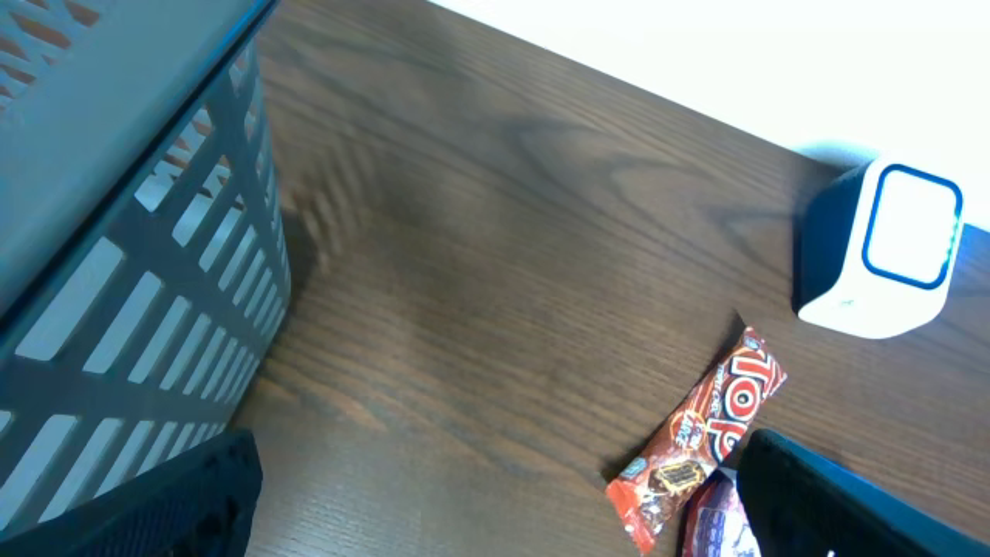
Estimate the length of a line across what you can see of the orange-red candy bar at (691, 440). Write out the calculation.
Actual span ~ 16.4 cm
Opposite edges: (624, 523), (766, 349)
Apparent span = sqrt((766 - 624)**2 + (523 - 349)**2) = 225 px
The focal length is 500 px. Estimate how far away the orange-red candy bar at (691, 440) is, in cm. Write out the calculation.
Distance from the camera = focal length * actual span / apparent span = 500 * 16.4 / 225 = 36.4 cm
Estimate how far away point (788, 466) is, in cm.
8.0
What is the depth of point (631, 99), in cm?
45.0
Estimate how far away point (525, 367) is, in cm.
35.6
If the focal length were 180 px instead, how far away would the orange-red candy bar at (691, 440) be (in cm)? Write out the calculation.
Distance from the camera = focal length * actual span / apparent span = 180 * 16.4 / 225 = 13.1 cm
